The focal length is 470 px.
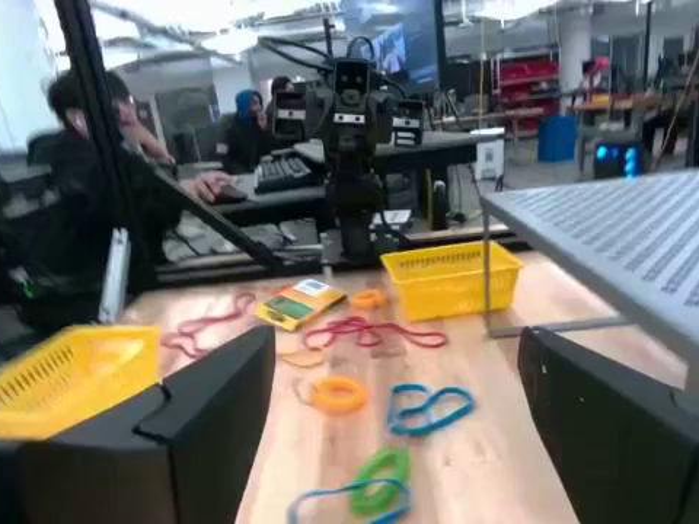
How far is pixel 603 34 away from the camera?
3420 millimetres

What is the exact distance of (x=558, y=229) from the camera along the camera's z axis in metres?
0.31

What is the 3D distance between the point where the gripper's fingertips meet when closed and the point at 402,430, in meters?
0.29

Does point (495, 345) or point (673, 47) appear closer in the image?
point (495, 345)

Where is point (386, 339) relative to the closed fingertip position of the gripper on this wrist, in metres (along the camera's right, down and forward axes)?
(0.030, 0.067, 0.412)

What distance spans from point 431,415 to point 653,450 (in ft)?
1.12

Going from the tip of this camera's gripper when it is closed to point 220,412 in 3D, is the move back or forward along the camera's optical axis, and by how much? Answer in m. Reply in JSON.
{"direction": "back", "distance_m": 0.034}

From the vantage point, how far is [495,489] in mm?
307

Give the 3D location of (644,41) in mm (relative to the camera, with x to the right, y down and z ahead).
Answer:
(2153, -1610, 3407)

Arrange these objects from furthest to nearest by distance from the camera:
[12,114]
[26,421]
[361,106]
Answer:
[12,114] → [361,106] → [26,421]

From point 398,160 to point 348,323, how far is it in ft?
2.33

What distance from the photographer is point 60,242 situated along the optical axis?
0.81 m

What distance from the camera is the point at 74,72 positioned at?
0.67 metres

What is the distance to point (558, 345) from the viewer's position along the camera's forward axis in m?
0.09

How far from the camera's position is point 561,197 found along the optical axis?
39.1cm

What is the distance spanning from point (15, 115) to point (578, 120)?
13.618 ft

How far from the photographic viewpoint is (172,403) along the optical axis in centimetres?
6.7

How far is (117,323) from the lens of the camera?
2.206 feet

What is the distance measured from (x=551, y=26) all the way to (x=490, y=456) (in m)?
3.88

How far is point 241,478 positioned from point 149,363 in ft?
1.34

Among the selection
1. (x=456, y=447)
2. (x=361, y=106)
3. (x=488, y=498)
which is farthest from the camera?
(x=361, y=106)

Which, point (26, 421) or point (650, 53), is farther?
point (650, 53)

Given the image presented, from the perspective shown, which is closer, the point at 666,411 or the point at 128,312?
the point at 666,411

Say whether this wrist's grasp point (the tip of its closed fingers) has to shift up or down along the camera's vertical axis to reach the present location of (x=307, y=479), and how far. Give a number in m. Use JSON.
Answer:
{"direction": "down", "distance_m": 0.137}

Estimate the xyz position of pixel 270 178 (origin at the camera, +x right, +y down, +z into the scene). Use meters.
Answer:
(-0.208, -0.219, 1.243)

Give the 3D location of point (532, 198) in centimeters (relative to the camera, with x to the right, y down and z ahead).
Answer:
(15.5, -5.4, 40.0)

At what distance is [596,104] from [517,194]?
12.330ft
